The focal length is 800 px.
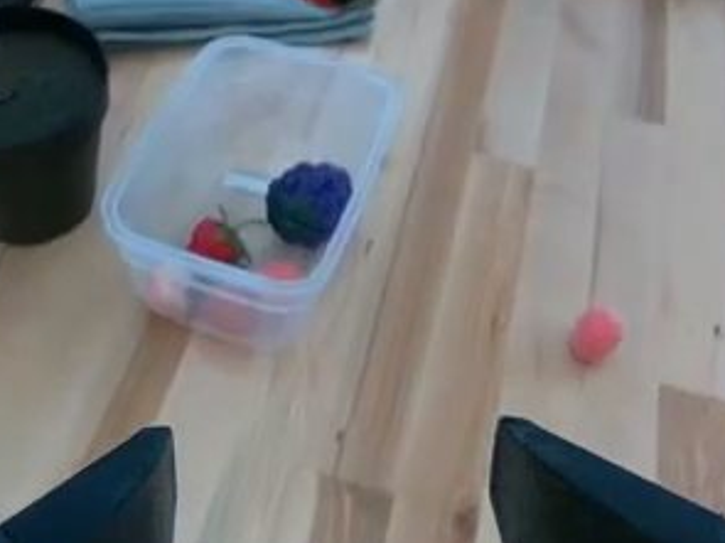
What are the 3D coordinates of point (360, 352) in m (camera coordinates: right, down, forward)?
(-0.003, 0.047, 0.457)

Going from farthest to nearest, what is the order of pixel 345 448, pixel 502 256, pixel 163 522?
pixel 502 256 > pixel 345 448 > pixel 163 522

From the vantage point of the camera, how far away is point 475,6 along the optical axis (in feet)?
2.240

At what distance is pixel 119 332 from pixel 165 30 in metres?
0.265

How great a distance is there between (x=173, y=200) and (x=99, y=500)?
0.444 metres

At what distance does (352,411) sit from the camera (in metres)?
0.433

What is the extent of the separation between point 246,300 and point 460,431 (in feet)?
0.457

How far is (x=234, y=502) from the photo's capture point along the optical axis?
15.37 inches

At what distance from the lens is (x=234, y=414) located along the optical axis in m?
0.421

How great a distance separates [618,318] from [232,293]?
22.5 centimetres

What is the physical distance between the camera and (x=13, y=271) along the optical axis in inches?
17.79

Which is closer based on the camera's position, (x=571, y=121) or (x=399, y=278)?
(x=399, y=278)

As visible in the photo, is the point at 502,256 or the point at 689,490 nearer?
the point at 689,490

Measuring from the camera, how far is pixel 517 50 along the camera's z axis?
0.652 metres

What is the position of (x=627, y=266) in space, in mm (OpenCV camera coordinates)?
(165, -2, 529)

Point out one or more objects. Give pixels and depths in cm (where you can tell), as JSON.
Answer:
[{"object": "pot", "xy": [6, 116], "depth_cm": 41.5}, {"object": "small strawberry", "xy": [217, 242]}, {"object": "tub", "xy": [254, 183]}]

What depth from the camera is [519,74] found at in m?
0.635

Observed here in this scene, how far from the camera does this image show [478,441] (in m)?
0.435
